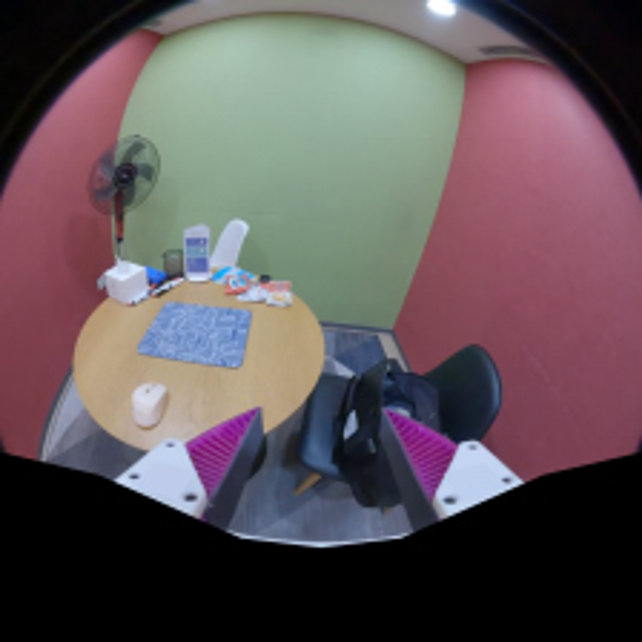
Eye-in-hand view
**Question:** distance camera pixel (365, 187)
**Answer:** It's 1.44m away.

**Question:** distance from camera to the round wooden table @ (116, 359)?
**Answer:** 0.48m or so.

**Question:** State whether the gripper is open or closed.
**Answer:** It is open.

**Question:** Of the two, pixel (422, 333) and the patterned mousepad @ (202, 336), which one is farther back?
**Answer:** I'd go with pixel (422, 333).

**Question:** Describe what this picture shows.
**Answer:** A gripper with purple ridged fingers faces a round table holding a mouse, a patterned mat and assorted small items, with black chairs, a standing fan, and green and red walls around it.

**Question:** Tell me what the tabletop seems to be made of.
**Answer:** The tabletop seems to be made of light-coloured wood or a wood-look laminate.

